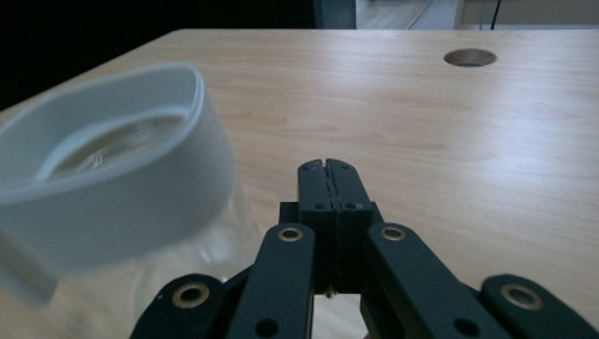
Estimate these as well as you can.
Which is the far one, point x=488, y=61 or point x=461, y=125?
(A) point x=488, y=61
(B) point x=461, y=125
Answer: A
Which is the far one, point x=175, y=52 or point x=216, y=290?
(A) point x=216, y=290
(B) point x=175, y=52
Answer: B
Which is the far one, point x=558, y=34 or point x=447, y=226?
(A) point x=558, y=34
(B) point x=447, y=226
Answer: A
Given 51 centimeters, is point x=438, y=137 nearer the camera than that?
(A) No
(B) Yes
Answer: B
